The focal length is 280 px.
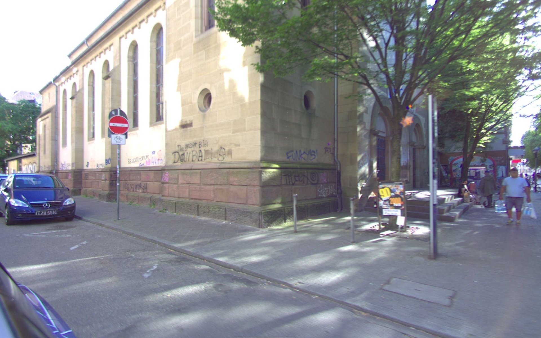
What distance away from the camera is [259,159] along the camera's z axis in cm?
765

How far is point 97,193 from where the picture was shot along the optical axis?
54.1 feet

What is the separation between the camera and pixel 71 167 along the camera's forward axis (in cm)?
2067

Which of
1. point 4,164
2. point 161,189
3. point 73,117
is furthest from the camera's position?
point 4,164

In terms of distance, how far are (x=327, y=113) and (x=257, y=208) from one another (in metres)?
4.87

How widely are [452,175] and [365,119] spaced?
23.3 m

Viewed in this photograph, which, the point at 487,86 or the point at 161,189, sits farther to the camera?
the point at 161,189

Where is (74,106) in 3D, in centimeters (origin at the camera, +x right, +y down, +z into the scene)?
(-1263, -395, 1853)

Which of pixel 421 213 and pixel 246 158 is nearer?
pixel 246 158

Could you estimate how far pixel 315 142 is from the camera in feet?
31.9

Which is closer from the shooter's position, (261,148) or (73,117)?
(261,148)

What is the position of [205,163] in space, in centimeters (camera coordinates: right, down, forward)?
(-199, -14, 922)

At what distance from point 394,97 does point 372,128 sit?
4.23 metres

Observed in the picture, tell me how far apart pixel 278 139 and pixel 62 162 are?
71.1 feet

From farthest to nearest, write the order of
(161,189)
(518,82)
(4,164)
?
(4,164), (161,189), (518,82)

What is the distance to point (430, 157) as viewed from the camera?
15.6 feet

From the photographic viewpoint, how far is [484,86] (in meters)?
8.01

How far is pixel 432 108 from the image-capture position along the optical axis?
486 cm

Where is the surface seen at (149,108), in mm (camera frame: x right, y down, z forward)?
(-5335, -2630, 12828)

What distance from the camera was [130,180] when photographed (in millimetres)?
13709

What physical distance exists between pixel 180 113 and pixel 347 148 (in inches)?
246

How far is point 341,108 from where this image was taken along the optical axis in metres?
10.7

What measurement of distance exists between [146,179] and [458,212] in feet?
40.6
